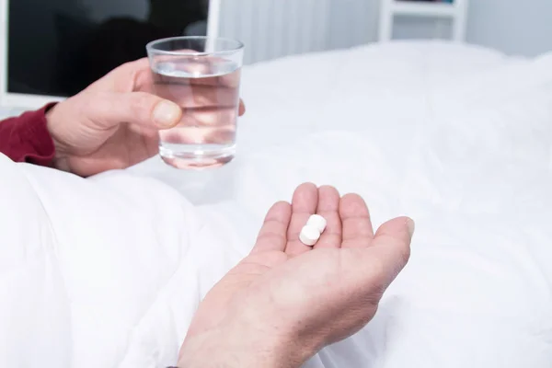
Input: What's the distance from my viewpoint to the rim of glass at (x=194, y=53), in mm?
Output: 661 mm.
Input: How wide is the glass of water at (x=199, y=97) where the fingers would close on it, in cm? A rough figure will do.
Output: 6 cm.
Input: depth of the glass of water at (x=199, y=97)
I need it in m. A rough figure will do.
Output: 0.68 m.
